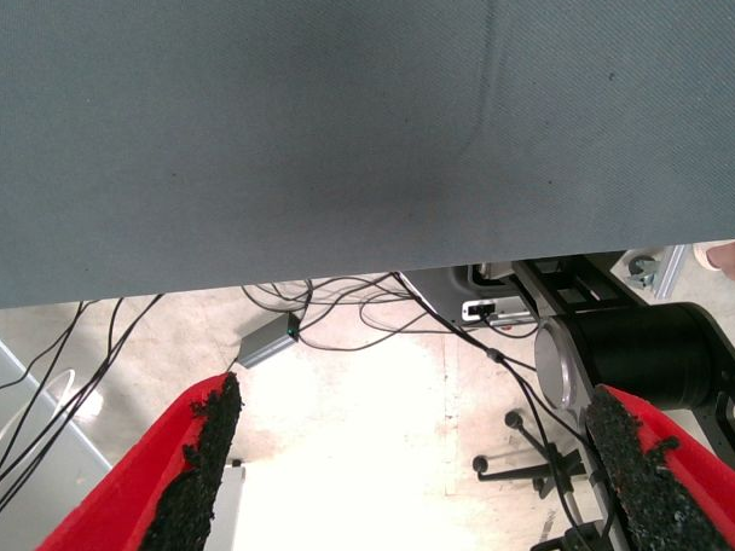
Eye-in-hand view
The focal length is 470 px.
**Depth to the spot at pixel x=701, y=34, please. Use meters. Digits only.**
0.167

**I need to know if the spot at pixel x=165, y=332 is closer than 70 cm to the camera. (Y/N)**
N

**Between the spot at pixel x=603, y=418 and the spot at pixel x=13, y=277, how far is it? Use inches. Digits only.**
9.8

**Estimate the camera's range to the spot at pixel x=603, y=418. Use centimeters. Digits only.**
9.0

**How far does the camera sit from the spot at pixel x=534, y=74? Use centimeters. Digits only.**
17.3

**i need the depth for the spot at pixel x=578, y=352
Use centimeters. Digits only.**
49.2

